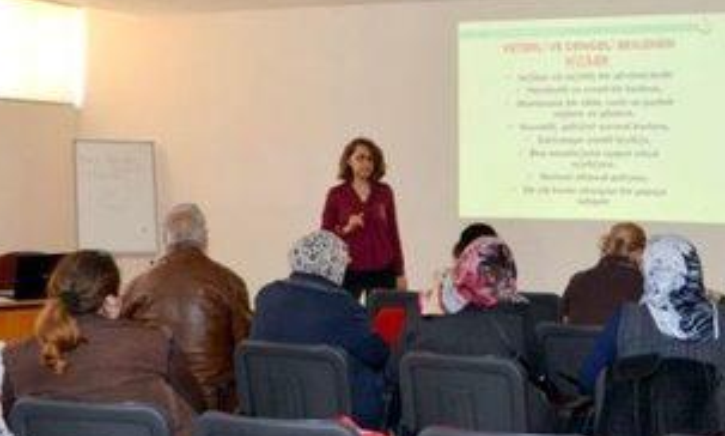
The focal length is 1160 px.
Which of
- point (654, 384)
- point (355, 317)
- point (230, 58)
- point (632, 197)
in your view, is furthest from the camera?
point (230, 58)

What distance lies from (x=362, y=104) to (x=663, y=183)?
248 centimetres

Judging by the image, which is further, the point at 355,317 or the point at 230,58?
the point at 230,58

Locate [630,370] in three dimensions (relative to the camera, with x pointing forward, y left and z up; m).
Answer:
(3.27, -0.77, -0.44)

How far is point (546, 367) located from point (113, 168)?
5953 millimetres

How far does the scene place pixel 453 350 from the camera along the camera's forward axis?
404cm

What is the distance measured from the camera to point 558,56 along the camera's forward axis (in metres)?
8.19

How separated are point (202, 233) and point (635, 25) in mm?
4304

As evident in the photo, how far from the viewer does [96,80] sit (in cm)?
1009

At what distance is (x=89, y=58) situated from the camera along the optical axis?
33.2 ft

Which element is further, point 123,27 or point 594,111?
point 123,27

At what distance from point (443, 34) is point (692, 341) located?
5618mm

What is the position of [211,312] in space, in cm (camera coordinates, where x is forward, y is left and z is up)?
(438, 56, -35)

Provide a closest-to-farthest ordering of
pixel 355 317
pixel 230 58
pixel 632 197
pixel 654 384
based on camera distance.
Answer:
1. pixel 654 384
2. pixel 355 317
3. pixel 632 197
4. pixel 230 58

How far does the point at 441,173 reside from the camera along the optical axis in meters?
8.79

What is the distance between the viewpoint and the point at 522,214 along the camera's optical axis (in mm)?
8448

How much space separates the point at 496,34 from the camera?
27.8ft

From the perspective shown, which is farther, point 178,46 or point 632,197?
point 178,46

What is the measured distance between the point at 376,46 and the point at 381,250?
7.86ft

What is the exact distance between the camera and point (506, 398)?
3690mm

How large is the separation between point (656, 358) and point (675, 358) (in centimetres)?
8

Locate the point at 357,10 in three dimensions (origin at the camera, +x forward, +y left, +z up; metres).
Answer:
(9.03, 0.03, 1.60)

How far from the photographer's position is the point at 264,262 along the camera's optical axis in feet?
31.2
